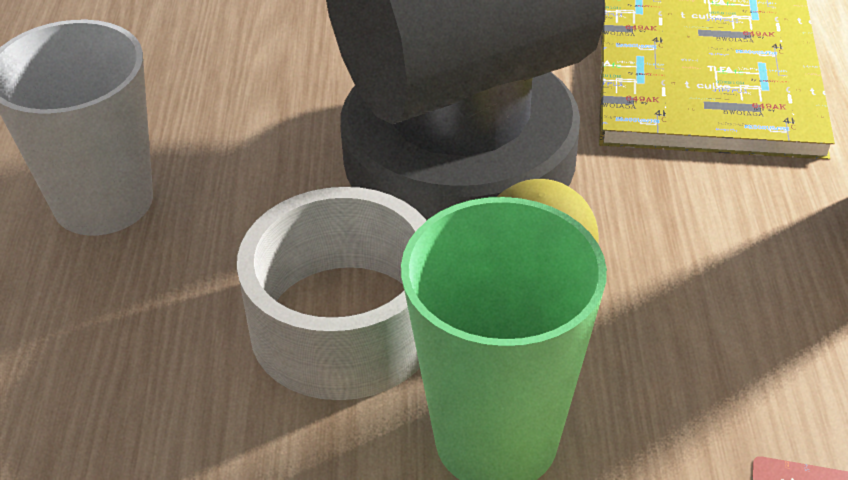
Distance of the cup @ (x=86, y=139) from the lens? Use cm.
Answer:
In this image, the depth of the cup @ (x=86, y=139) is roughly 56.1cm.
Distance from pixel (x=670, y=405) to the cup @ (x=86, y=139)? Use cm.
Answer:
The straight-line distance between the cup @ (x=86, y=139) and pixel (x=670, y=405) is 30.0cm.
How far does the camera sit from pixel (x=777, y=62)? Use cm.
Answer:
In camera coordinates, pixel (x=777, y=62) has a depth of 69.0cm.
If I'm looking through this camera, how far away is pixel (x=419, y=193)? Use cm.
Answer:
The distance between the camera and pixel (x=419, y=193) comes out to 58.9cm.
